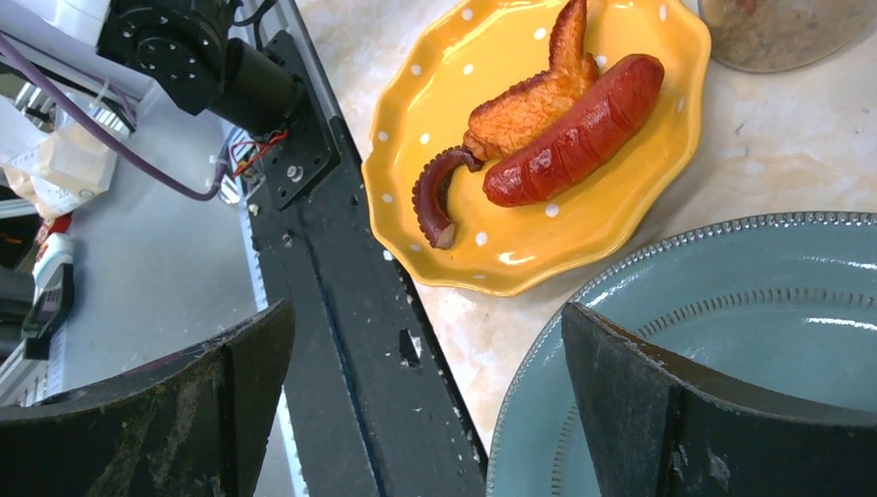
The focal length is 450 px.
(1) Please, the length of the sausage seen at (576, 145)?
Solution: 3.6in.
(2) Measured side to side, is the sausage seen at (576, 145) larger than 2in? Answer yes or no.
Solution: No.
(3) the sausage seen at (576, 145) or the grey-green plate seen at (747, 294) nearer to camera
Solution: The grey-green plate.
